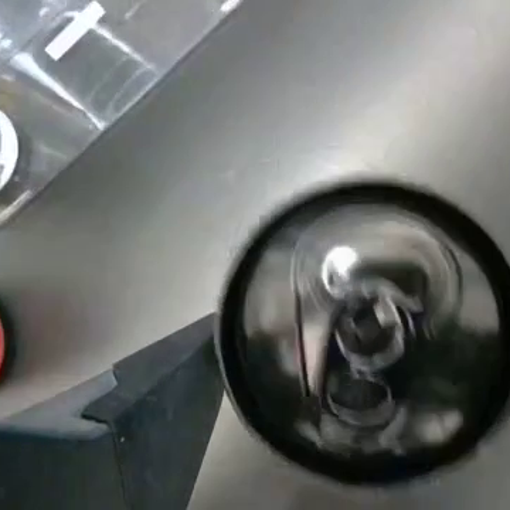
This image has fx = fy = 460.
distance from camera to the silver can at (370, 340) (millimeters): 80
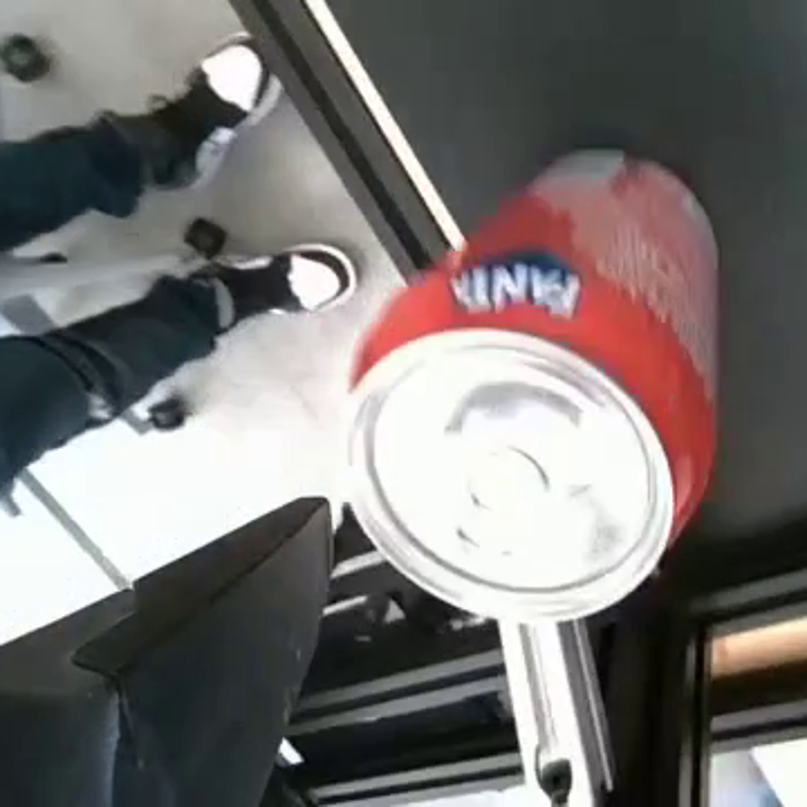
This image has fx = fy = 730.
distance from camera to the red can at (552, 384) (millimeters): 104
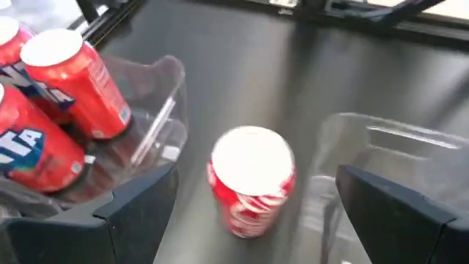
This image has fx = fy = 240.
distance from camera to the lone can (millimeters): 162
